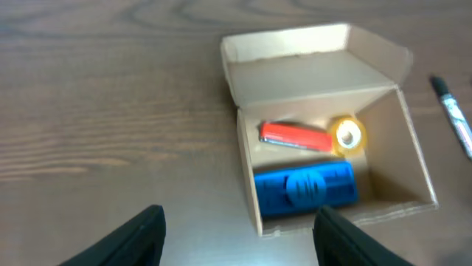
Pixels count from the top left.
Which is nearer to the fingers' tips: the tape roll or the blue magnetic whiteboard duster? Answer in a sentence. Of the two candidates, the tape roll and the blue magnetic whiteboard duster, the one nearest the TCP is the blue magnetic whiteboard duster.
